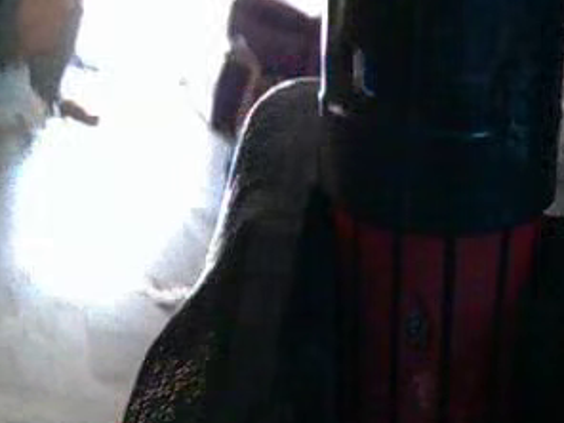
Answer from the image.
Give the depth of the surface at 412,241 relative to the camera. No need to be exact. 7cm
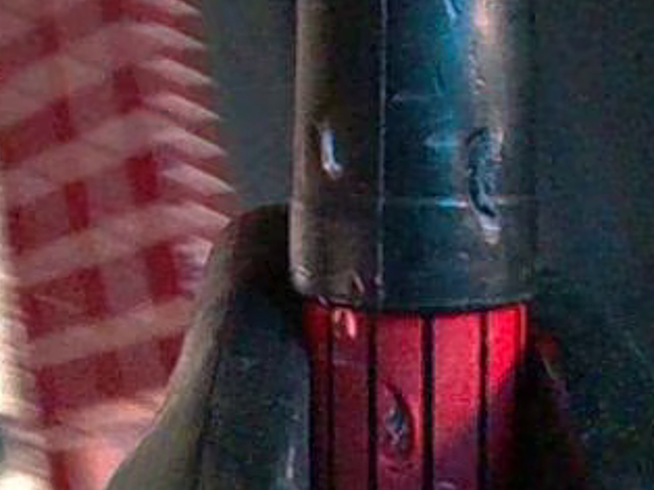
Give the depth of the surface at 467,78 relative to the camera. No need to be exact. 7cm
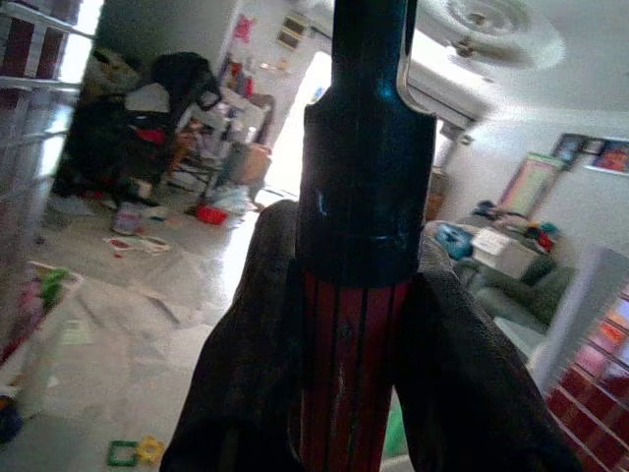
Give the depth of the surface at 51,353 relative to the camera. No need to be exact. 96cm
